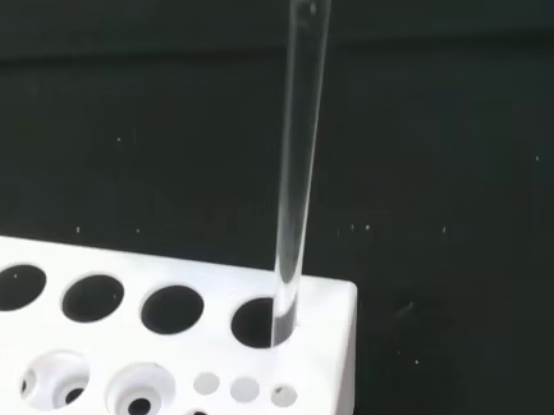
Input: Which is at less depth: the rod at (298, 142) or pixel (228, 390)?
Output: The rod at (298, 142), I think.
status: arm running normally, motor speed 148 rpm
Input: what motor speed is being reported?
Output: 148 rpm
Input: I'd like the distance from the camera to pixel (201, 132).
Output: About 448 millimeters.
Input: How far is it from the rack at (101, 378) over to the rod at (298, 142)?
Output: approx 110 millimeters
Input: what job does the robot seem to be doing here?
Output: it seems to be putting a clear tube into a hole in a rack, or taking it out.
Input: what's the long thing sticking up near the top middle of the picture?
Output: it's a clear, thin tube or rod that looks like glass.
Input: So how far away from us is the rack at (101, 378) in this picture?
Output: About 244 millimeters from the camera.
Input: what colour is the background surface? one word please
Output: black
